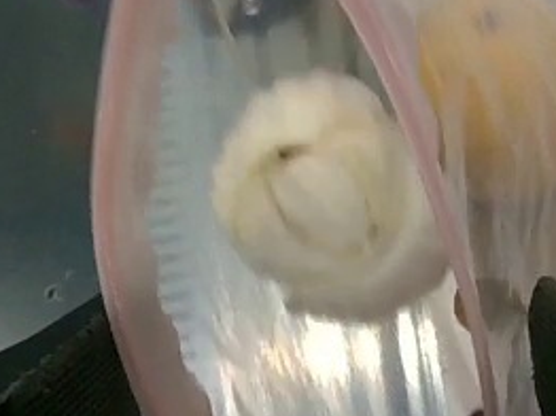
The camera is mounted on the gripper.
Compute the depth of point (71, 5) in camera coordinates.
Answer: 544 mm
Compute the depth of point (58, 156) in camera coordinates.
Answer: 525 mm
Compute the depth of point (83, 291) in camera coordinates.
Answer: 501 mm
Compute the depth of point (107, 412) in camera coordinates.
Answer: 112 mm
